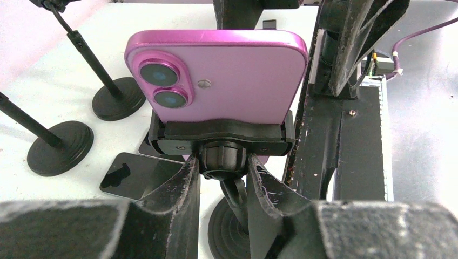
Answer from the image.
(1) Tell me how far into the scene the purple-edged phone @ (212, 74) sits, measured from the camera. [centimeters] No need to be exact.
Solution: Roughly 9 cm from the viewpoint.
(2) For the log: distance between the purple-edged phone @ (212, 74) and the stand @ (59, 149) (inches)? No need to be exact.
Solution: Just about 17 in.
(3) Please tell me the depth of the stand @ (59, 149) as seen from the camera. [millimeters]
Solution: 408 mm from the camera.
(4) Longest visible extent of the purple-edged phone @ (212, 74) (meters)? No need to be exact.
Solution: Roughly 0.07 m.
